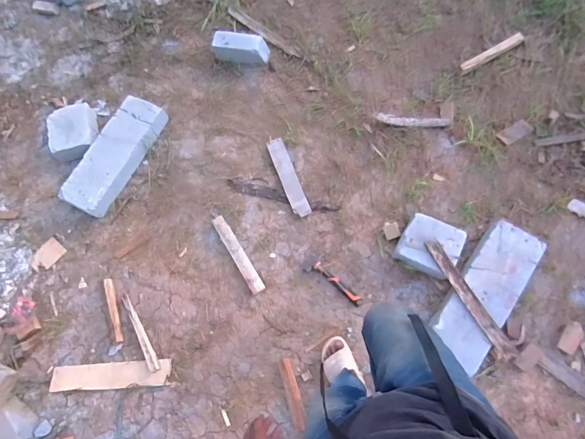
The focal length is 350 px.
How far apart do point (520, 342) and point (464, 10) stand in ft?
5.353

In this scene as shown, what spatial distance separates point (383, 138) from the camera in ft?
5.359

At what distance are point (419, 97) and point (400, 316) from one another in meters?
1.260

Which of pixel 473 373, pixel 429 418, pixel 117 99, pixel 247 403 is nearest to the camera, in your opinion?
pixel 429 418

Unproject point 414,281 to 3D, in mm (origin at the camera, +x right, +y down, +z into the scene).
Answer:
(501, 253, 1427)

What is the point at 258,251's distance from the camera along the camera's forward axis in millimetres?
1523

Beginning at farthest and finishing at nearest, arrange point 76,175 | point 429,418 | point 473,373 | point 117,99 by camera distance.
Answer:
point 117,99
point 76,175
point 473,373
point 429,418

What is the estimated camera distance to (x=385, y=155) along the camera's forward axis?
62.84 inches

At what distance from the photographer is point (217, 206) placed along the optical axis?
5.223 feet

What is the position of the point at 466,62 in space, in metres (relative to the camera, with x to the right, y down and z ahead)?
(0.847, -0.759, 1.675)

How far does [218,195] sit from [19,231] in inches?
37.29

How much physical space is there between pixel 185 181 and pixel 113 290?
0.569 m

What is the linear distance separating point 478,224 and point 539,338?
1.551 feet

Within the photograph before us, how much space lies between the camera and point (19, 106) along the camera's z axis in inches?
71.64

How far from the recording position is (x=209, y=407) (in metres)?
1.381

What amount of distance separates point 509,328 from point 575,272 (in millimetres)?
366

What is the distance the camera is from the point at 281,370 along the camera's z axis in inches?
54.16

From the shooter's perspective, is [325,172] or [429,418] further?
[325,172]

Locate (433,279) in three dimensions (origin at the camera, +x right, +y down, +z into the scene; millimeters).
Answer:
(572, 241, 1404)

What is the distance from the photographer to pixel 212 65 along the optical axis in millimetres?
1847

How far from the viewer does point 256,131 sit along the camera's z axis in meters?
1.711

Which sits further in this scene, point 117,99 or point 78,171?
point 117,99

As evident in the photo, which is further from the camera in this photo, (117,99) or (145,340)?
(117,99)
